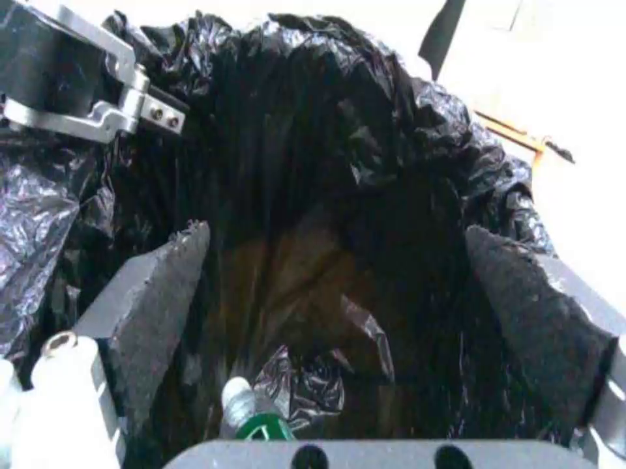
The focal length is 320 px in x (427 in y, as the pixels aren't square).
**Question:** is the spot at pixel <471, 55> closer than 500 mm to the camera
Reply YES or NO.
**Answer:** NO

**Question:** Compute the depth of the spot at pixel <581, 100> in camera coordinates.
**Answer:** 953 mm

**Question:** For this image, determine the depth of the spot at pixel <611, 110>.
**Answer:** 904 mm

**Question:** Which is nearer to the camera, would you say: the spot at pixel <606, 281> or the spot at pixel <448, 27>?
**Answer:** The spot at pixel <606, 281>

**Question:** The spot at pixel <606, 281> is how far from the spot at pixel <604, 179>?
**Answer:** 219 mm

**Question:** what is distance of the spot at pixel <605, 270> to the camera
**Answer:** 903 mm

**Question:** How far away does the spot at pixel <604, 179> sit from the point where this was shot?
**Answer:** 912 mm

